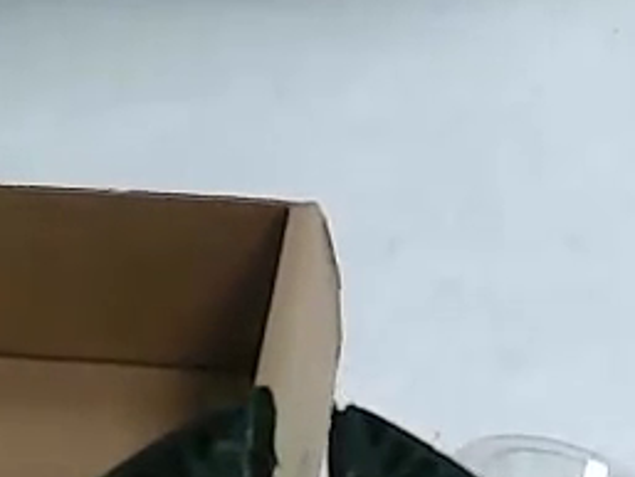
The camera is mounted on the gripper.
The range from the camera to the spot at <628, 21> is 34.0 cm.
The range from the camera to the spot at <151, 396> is 22.8 cm.
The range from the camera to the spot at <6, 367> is 23.7 cm.
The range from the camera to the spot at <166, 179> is 30.7 cm.
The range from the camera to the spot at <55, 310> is 22.7 cm.
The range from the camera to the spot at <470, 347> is 25.5 cm.
